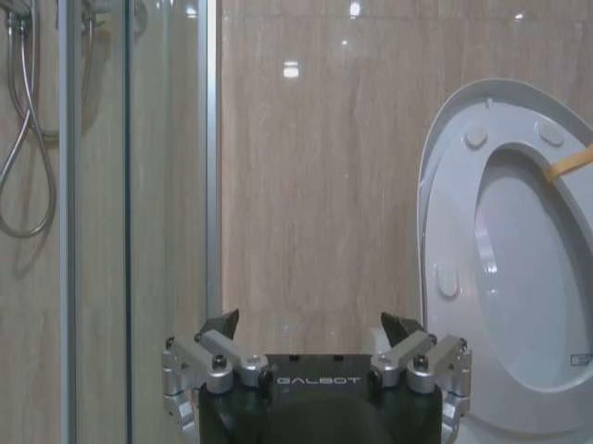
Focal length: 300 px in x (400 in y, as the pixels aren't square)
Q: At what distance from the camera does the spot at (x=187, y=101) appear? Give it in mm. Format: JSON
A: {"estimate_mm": 673}
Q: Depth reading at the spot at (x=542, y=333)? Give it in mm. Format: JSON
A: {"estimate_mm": 507}
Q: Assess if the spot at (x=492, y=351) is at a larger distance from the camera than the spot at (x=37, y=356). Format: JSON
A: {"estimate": false}
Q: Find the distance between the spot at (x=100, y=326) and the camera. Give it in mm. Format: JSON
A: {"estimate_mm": 341}
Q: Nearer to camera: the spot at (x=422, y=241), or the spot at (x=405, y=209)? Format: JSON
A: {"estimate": "spot at (x=422, y=241)"}
